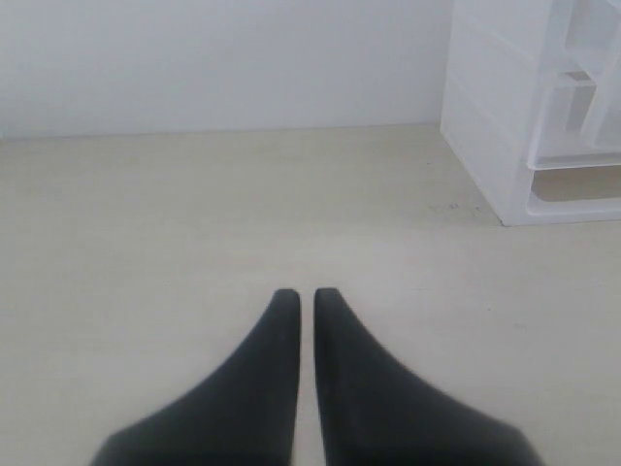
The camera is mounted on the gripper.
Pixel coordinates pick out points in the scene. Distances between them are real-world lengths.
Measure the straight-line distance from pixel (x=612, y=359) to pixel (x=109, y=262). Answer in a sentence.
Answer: Pixel (x=612, y=359) and pixel (x=109, y=262) are 16.0 inches apart.
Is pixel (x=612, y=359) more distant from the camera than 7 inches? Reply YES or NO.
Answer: YES
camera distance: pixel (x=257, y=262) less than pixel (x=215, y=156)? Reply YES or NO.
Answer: YES
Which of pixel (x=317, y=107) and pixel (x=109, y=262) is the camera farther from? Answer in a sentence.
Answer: Of pixel (x=317, y=107) and pixel (x=109, y=262), the one farther from the camera is pixel (x=317, y=107).
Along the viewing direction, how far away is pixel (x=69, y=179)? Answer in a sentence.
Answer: The distance between the lens and pixel (x=69, y=179) is 22.8 inches.
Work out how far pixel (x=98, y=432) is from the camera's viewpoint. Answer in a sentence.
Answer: The estimated depth of pixel (x=98, y=432) from the camera is 11.7 inches.
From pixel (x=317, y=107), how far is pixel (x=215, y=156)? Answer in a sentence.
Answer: The distance from pixel (x=317, y=107) to pixel (x=215, y=156) is 6.2 inches.
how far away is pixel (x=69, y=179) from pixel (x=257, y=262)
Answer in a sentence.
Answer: The real-world distance between pixel (x=257, y=262) and pixel (x=69, y=179) is approximately 11.7 inches.
